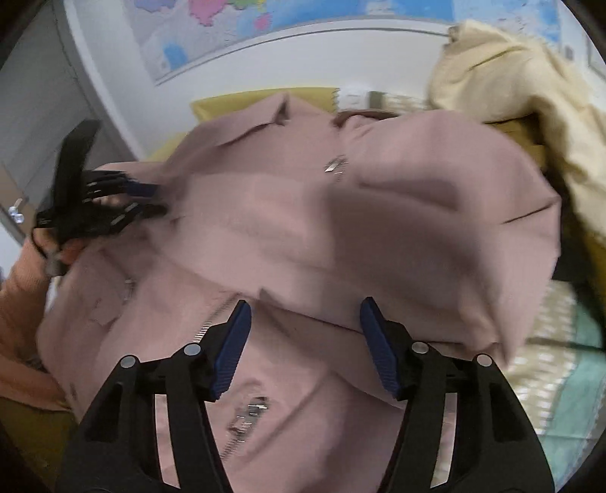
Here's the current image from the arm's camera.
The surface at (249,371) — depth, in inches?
5.8 inches
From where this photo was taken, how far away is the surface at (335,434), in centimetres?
11.7 centimetres
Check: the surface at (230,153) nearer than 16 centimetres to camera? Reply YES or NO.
NO
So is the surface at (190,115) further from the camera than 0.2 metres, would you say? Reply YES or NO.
YES
